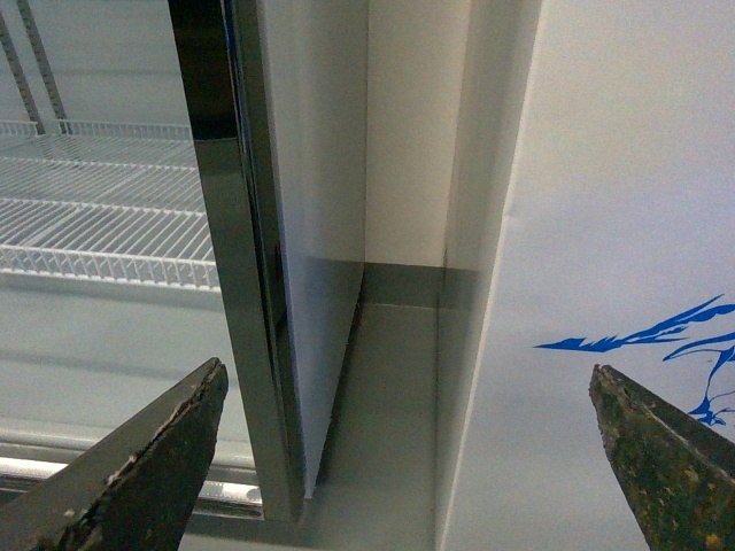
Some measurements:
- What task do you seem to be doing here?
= I can't tell for sure, but I may be working near or moving toward the cabinet with the wire shelf, and my gripper isn't holding anything I can see.
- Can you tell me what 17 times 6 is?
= 17 times 6 is 102.
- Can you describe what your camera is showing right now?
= I see a white, refrigerator-like cabinet with a wire shelf on the left, a narrow gap with a grey floor in the middle, a pale panel with a blue design on the right, and two dark, speckled gripper fingers at the bottom.
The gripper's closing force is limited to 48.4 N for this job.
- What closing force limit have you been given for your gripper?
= My gripper's closing force is limited to 48.4 N.
- which one closer to camera, the point at (641, 304) or the point at (37, 119)?
= point at (641, 304)
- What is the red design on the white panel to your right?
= The design on that panel is blue, not red, and it has feathery, wing-like shapes.
- What's the range from the camera to the grey cabinet at (231, 288)? Give it in cm. Digits only.
= 33.1
